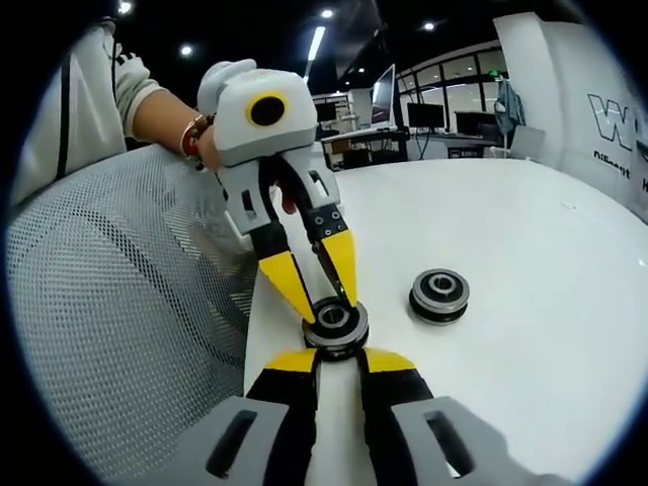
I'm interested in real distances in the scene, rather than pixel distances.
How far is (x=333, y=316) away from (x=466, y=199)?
0.305 meters

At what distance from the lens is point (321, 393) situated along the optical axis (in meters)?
0.100

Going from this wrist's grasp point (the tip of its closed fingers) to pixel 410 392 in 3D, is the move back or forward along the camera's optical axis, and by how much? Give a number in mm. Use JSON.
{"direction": "back", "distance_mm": 70}

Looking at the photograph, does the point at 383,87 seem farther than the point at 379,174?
Yes

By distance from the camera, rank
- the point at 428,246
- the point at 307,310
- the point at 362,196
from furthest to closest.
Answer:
the point at 362,196
the point at 428,246
the point at 307,310

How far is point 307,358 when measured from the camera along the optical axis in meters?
0.094

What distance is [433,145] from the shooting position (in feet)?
5.970

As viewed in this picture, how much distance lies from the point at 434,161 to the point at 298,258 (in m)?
0.610

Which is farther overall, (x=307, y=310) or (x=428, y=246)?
(x=428, y=246)

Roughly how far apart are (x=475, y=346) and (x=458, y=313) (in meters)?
0.026

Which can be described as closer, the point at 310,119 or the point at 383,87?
the point at 310,119

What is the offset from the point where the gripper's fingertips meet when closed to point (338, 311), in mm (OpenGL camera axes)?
(-1, 23, -4)

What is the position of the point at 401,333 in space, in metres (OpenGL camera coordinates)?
(0.044, -0.055, -0.128)

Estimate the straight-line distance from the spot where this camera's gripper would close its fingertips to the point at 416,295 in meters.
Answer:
0.060

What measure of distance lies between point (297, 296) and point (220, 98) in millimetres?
134

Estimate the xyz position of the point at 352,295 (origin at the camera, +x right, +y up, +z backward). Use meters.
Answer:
(0.012, -0.028, -0.128)

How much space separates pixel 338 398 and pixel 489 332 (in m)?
0.105

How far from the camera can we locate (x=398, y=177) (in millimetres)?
456

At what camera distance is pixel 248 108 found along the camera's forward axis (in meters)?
0.105

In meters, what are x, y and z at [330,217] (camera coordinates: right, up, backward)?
(-0.002, 0.021, -0.139)

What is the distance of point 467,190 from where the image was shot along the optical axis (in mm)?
338

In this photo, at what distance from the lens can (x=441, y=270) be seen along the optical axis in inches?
5.69

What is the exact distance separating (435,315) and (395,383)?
0.075 metres

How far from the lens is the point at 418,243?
0.705 feet

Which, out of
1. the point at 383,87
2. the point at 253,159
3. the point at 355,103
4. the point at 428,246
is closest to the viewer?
the point at 253,159

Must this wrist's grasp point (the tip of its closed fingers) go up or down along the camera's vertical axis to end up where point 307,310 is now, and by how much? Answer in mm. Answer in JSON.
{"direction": "up", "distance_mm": 26}

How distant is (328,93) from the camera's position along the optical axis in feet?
15.102
